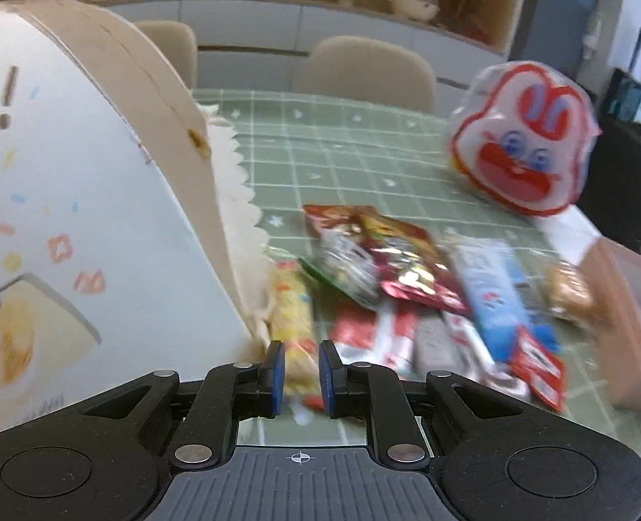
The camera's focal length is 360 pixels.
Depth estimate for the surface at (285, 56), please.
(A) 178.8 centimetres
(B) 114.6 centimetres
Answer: B
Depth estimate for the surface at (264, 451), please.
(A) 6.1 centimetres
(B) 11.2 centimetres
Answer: A
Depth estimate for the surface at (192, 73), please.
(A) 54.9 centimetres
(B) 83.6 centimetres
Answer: B
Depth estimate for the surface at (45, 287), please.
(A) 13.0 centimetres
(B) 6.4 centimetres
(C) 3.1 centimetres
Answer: A
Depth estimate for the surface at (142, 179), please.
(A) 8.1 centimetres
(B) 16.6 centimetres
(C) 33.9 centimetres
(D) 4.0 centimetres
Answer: B
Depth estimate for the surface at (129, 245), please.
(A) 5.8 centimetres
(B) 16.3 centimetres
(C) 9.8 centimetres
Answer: B
